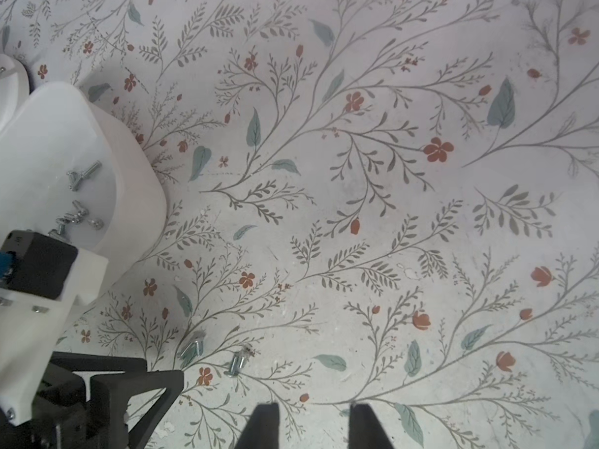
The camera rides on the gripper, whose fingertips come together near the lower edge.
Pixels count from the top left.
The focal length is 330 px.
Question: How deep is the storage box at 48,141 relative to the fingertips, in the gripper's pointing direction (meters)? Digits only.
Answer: 0.269

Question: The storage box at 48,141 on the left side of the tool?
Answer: yes

